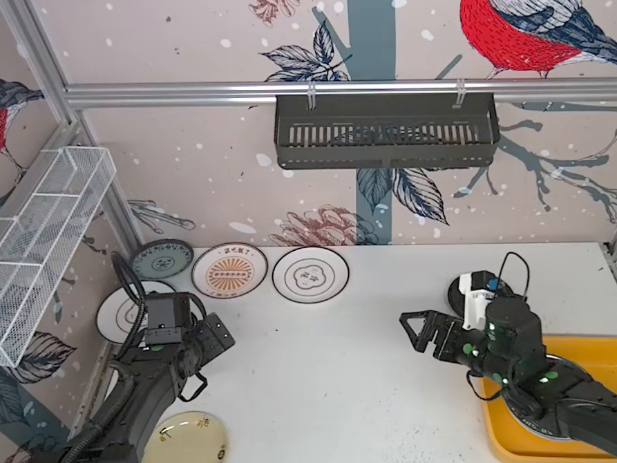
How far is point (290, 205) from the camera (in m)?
1.176
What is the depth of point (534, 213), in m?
1.203
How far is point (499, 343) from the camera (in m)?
0.653
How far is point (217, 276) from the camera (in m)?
1.176
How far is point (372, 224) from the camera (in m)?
1.225
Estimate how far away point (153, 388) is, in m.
0.581
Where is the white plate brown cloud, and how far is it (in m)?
(302, 276), 1.165 m
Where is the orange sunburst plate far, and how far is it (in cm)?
(224, 270), 118.5 cm
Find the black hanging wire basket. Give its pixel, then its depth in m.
(314, 130), 0.952 m
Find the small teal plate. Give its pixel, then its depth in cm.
(159, 258), 120.8 cm
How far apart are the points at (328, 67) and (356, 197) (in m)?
0.301
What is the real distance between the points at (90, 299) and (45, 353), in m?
0.217
